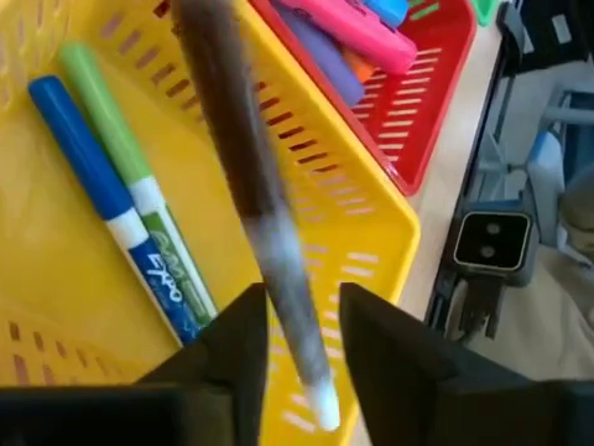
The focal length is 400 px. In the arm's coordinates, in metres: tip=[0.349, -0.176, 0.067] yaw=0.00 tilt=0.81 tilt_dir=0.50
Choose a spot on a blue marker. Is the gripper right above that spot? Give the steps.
Blue marker: at (88, 160)
Spot straight below the gripper: (190, 278)
Offset right in the picture ≈ -0.036 m
Offset up in the picture ≈ 0.041 m
Picture right, in the arm's axes = (cos(yaw), sin(yaw)) = (cos(0.00), sin(0.00)) = (1.000, 0.000)
Picture up, in the arm's axes = (-sin(yaw), cos(yaw)) = (0.000, 1.000)
Move = offset right × picture right + offset up × picture up = -0.036 × (1.000, 0.000) + 0.041 × (0.000, 1.000) = (-0.036, 0.041) m
Target = tip + move = (0.349, -0.176) + (-0.036, 0.041) = (0.313, -0.135) m
Length of the move = √((-0.036)² + 0.041²) = 0.055 m
Lined up (within 0.02 m)? 0.055 ≥ 0.02, so no
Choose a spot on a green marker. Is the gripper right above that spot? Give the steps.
Green marker: at (124, 149)
Spot straight below the gripper: (190, 278)
Offset right in the picture ≈ -0.024 m
Offset up in the picture ≈ 0.046 m
Picture right, in the arm's axes = (cos(yaw), sin(yaw)) = (cos(0.00), sin(0.00)) = (1.000, 0.000)
Picture up, in the arm's axes = (-sin(yaw), cos(yaw)) = (0.000, 1.000)
Move = offset right × picture right + offset up × picture up = -0.024 × (1.000, 0.000) + 0.046 × (0.000, 1.000) = (-0.024, 0.046) m
Target = tip + move = (0.349, -0.176) + (-0.024, 0.046) = (0.325, -0.130) m
Length of the move = √((-0.024)² + 0.046²) = 0.052 m
Lined up (within 0.02 m)? 0.052 ≥ 0.02, so no
